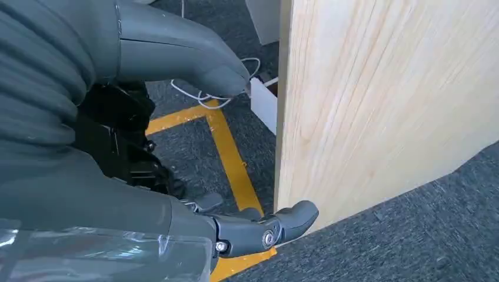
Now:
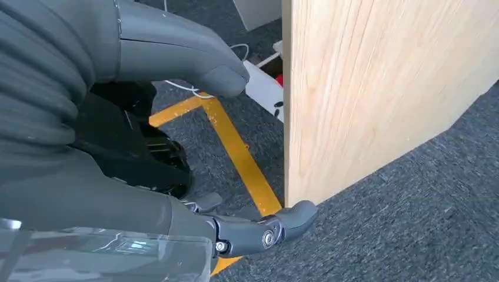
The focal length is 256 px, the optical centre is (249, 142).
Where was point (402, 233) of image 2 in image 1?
[389, 277]
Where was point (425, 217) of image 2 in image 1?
[416, 263]
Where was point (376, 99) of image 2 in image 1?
[376, 149]
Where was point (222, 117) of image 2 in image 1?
[224, 130]
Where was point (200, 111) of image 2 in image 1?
[203, 122]
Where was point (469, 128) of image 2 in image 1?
[473, 176]
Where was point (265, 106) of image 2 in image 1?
[268, 125]
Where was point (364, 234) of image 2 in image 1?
[350, 273]
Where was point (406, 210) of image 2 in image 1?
[397, 253]
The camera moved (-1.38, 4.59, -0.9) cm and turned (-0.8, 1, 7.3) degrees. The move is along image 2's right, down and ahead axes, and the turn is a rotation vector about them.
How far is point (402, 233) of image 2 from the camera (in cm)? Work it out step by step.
Same point in image 1: (389, 277)
Lens distortion: small
Without the rotation = (389, 277) rotated by (0.8, -1, -7.3) degrees = (398, 253)
Shift in y = 253 - 233 = 20 px
Pixels from centre = 253 - 142 = 111 px
Depth = (focal length * move down - pixels from centre * move ahead) / shift = (256 * 4.59 - 111 * (-0.9)) / 20 = (1175.04 - (-99.9)) / 20 = 1274.94 / 20 = 63.7 cm
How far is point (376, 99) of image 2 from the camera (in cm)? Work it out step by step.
Same point in image 1: (376, 149)
Lens distortion: small
Without the rotation = (376, 149) rotated by (0.8, -1, -7.3) degrees = (370, 130)
Shift in y = 130 - 99 = 31 px
Pixels from centre = 130 - 142 = -12 px
Depth = (focal length * move down - pixels from centre * move ahead) / shift = (256 * 4.59 - (-12) * (-0.9)) / 31 = (1175.04 - 10.8) / 31 = 1164.24 / 31 = 37.6 cm
